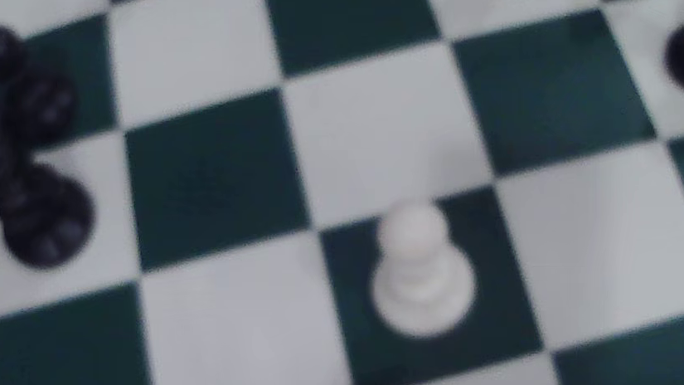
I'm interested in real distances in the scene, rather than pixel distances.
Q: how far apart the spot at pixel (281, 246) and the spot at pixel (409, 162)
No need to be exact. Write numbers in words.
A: three centimetres
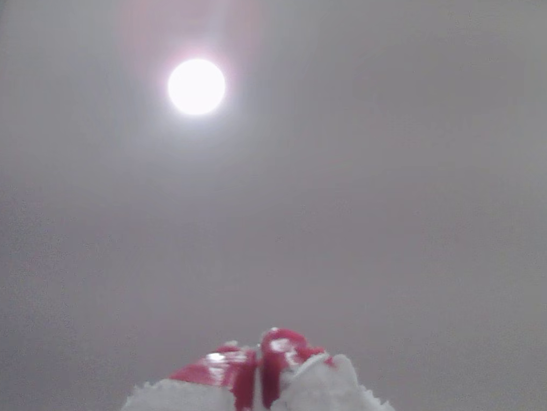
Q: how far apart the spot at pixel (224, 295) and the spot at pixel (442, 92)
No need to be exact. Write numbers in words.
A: forty-three centimetres
